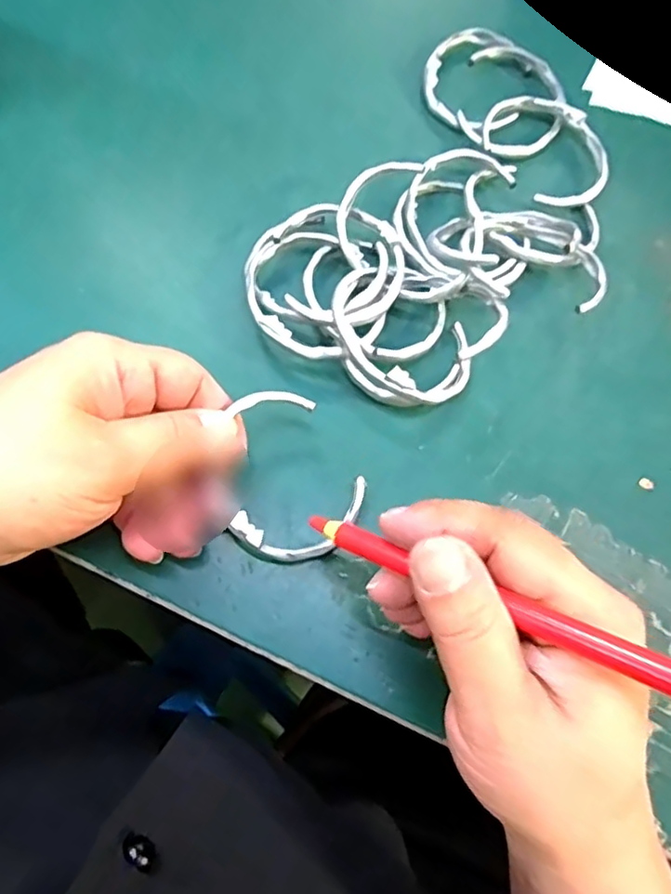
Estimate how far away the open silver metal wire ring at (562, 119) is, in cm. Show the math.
Edge pixels: (484, 149), (604, 149)
Actual size ≈ 6.0 cm
Apparent size = 604 − 484 = 120 px
Focal length ≈ 630 px
Depth = focal length × actual size / apparent size = 630 × 6.0 / 120 = 31.5 cm
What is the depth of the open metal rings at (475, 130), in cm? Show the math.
Edge pixels: (430, 55), (558, 134)
Actual size ≈ 7.9 cm
Apparent size = √((558 − 430)² + (134 − 55)²) = 150 px
Depth = focal length × actual size / apparent size = 630 × 7.9 / 150 = 33.2 cm
